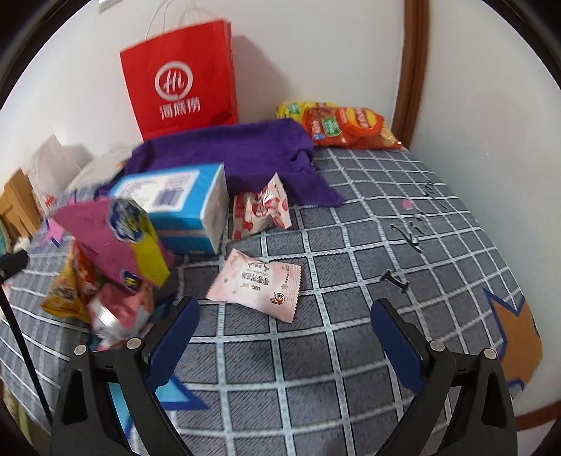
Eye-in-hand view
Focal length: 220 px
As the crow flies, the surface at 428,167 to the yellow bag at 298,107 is 15 inches.
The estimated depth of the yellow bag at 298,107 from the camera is 16 inches.
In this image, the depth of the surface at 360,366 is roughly 6 inches.
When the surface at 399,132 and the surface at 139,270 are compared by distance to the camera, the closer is the surface at 139,270.
